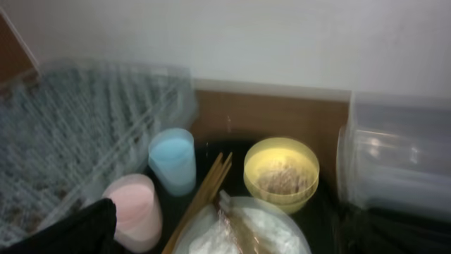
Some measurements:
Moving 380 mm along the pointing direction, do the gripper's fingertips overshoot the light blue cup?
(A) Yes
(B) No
A
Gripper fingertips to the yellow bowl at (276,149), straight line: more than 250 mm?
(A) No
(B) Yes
B
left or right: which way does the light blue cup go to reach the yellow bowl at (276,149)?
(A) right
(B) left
A
